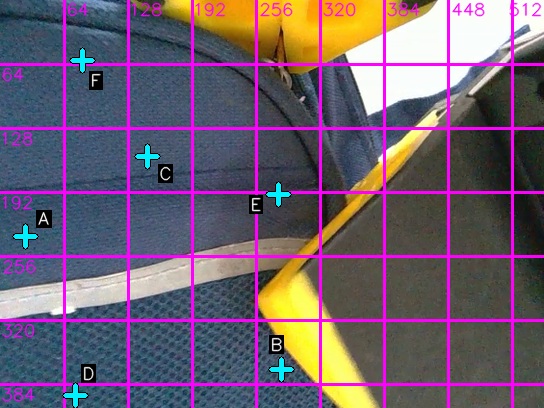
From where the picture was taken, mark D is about 6.5 cm away.
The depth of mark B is 7.3 cm.
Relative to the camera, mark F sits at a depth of 6.7 cm.
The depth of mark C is 7.2 cm.
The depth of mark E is 7.8 cm.
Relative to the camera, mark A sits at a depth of 6.4 cm.
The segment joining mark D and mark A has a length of 2.8 cm.
